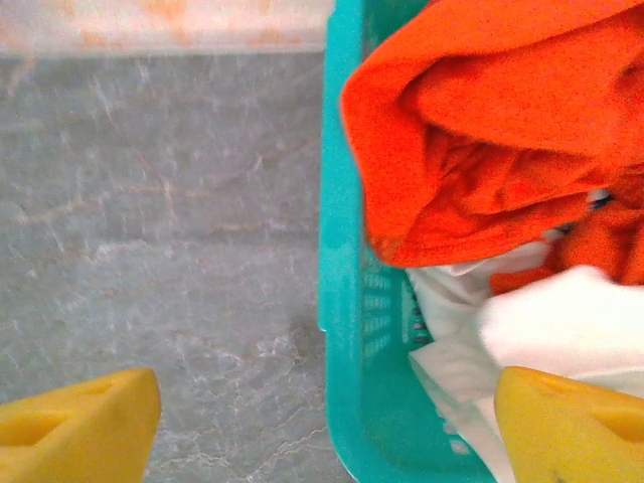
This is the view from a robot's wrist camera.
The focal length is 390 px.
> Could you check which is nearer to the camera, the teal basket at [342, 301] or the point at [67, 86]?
the teal basket at [342, 301]
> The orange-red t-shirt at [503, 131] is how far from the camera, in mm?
150 mm
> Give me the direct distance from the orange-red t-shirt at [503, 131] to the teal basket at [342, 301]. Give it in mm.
90 mm
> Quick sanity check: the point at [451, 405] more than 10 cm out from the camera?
yep
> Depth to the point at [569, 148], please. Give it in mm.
142 mm
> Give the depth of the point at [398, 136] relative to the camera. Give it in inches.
7 in
